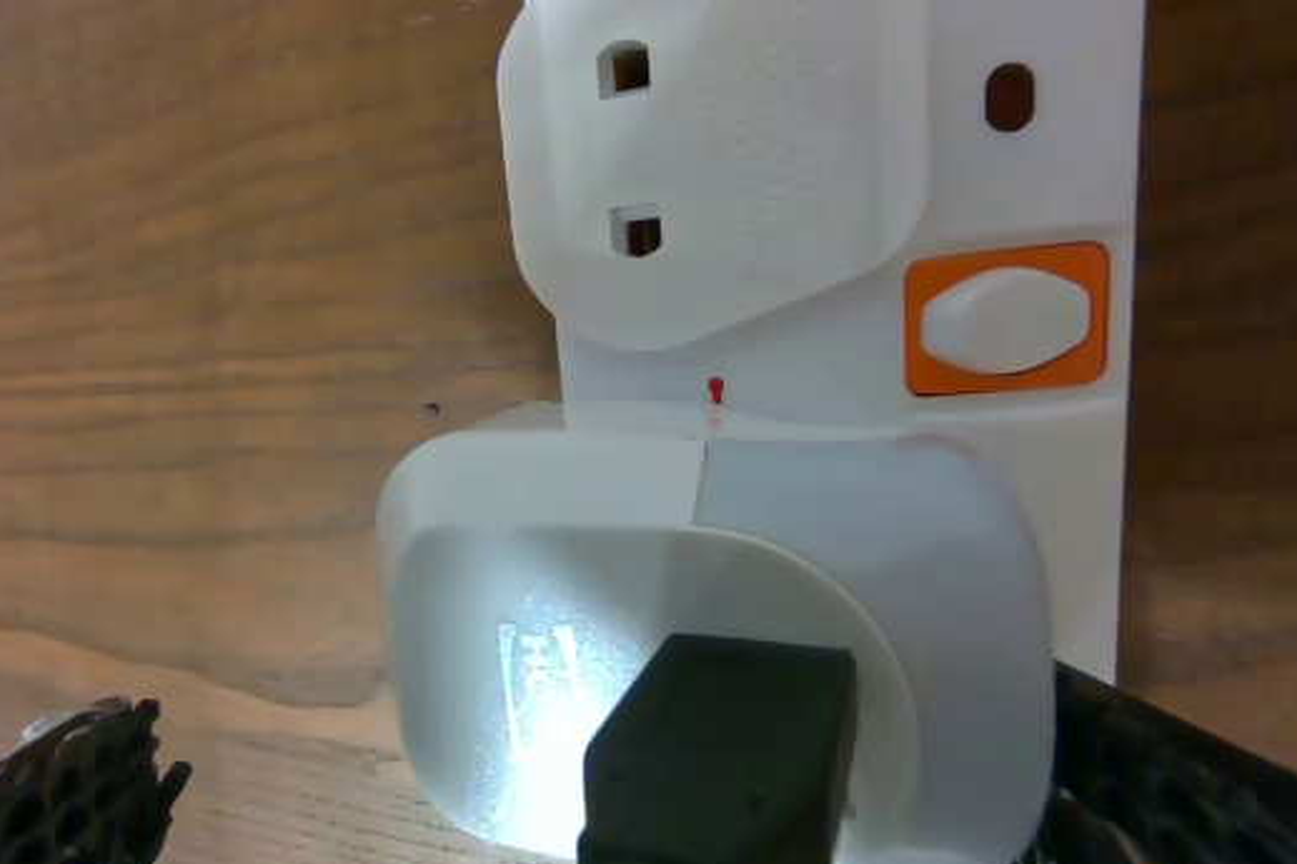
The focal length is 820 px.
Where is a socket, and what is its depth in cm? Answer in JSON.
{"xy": [1100, 151], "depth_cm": 8.5}
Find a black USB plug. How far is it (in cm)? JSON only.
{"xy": [717, 767], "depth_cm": 5.3}
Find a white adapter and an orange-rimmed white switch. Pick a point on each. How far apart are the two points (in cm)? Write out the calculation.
White adapter: pixel (712, 602), depth ~ 7.2 cm
Orange-rimmed white switch: pixel (1007, 319), depth ~ 8.9 cm
Offset across the image ~ 4.6 cm
Depth offset = 8.9 - 7.2 = 1.7 cm
Total distance = sqrt(offset across the image**2 + depth offset**2) = sqrt(4.6**2 + 1.7**2) = 4.9 cm
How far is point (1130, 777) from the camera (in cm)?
6.8
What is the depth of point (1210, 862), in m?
0.06
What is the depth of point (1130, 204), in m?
0.09
